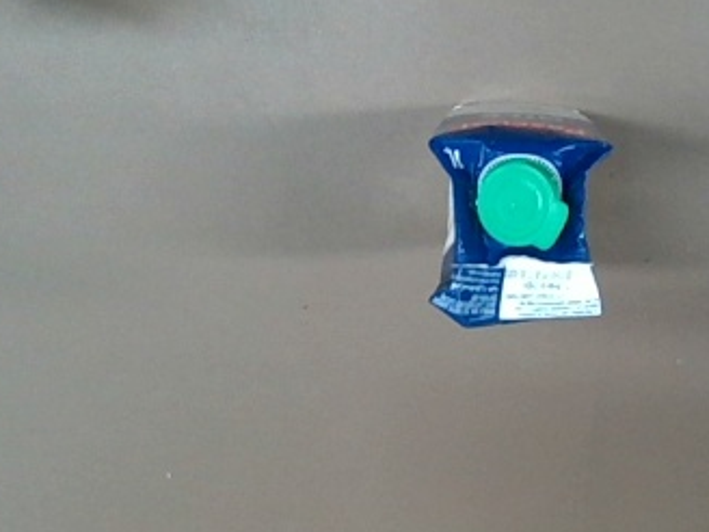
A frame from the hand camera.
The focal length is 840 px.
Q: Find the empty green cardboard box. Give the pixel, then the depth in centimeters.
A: I can't see the empty green cardboard box here.
Q: Where in the image do you see the milk, and how far from the camera (in centimeters)?
A: (522, 215), 30.3 centimetres
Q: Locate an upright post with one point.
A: I don't see any upright post in this image.
